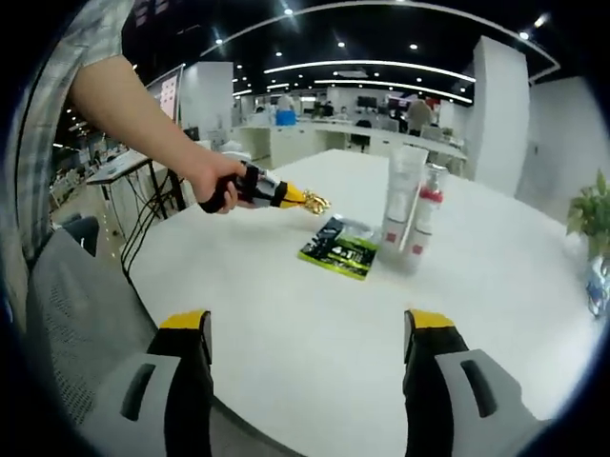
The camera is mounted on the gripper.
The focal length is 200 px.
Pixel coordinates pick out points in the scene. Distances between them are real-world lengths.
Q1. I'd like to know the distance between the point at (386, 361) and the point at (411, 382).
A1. Roughly 153 millimetres in a straight line.

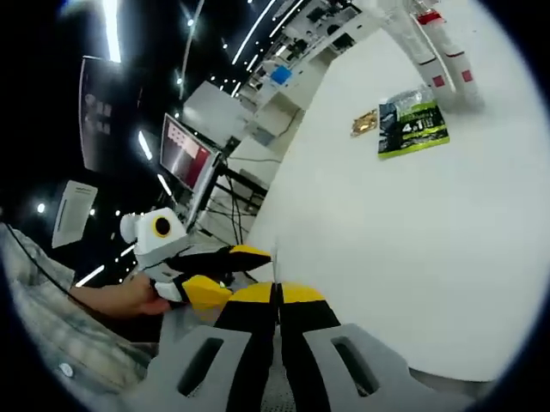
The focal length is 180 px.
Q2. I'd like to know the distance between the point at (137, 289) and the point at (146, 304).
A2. Roughly 32 millimetres in a straight line.

